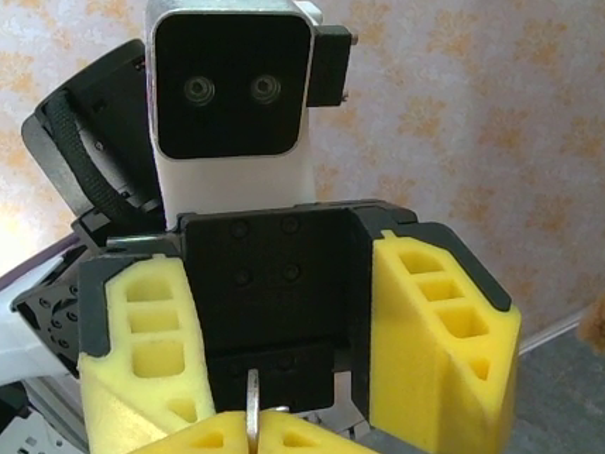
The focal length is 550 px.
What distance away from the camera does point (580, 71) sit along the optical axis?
0.63 m

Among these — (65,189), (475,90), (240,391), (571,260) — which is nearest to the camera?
(240,391)

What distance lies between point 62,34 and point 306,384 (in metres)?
0.57

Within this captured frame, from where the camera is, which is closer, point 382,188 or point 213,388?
point 213,388

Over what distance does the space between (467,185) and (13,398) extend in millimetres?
531

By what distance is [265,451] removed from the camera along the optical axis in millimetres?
76

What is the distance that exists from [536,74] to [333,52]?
0.55 metres

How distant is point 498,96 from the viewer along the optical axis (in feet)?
2.10

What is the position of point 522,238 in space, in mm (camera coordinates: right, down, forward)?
(269, 15, 700)

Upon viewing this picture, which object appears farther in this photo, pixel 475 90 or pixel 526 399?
pixel 475 90

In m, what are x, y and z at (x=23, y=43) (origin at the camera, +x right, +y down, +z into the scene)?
(-0.318, -0.210, 0.602)

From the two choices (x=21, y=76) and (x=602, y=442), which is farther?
(x=21, y=76)

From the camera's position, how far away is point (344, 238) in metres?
0.17

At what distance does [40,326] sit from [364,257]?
0.21 m

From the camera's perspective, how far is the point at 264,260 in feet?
0.55

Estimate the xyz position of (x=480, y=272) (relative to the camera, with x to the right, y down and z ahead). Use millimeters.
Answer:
(47, 12, 150)

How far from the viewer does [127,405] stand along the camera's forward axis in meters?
0.10

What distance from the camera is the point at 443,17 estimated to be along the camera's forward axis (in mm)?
607

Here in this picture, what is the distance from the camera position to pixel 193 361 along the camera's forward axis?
0.11 m

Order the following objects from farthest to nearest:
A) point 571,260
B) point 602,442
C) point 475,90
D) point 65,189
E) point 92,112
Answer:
point 571,260 → point 475,90 → point 602,442 → point 65,189 → point 92,112

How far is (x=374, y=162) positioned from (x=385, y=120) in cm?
5.1

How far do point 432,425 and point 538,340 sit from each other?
0.60 m

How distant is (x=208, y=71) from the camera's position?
0.488 feet
